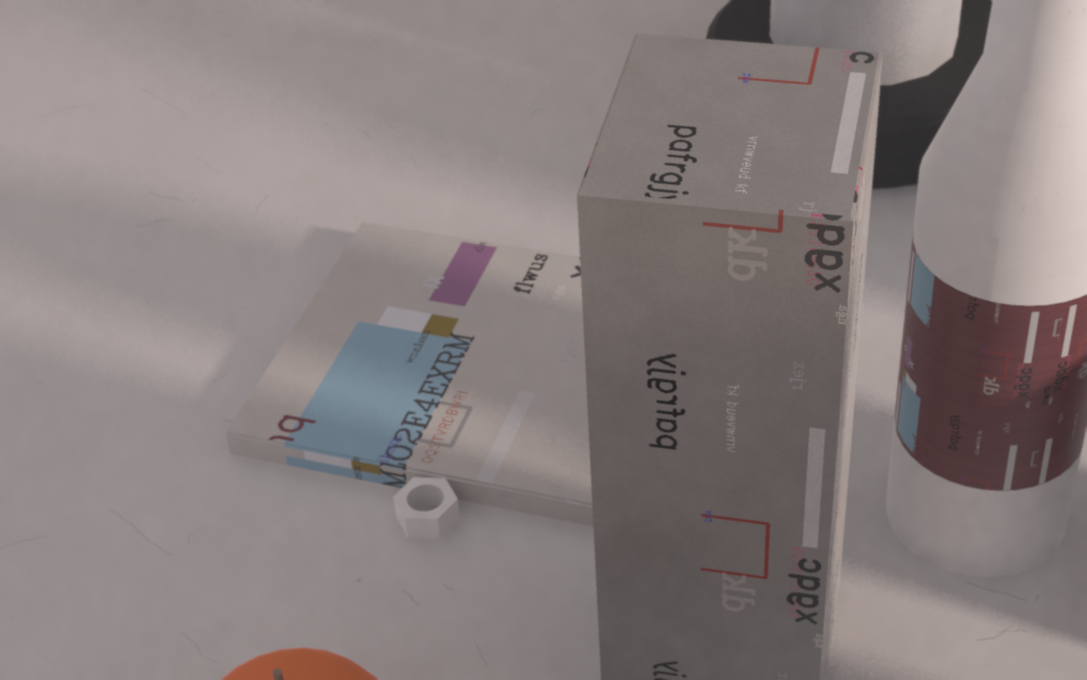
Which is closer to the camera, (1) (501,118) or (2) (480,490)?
(2) (480,490)

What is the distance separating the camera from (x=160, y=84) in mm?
845

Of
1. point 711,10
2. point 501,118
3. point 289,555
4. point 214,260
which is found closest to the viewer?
point 289,555

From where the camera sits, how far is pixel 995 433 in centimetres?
55.0

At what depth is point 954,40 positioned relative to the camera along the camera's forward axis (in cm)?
76.4

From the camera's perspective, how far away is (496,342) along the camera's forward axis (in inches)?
26.66

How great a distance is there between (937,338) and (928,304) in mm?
11

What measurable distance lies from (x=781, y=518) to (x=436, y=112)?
38.7 cm

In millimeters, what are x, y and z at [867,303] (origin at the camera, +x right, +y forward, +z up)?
(125, 699, 14)

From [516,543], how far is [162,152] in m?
0.29

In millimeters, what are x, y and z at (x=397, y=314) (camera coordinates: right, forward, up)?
(-56, 693, 10)

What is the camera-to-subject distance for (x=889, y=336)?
0.68 m

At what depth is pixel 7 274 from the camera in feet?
2.43

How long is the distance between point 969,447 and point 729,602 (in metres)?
0.10

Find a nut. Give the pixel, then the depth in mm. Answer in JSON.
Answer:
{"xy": [425, 496], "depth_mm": 627}

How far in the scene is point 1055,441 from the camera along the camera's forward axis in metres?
0.56

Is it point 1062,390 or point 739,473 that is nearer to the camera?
point 739,473

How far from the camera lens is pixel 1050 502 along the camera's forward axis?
576mm
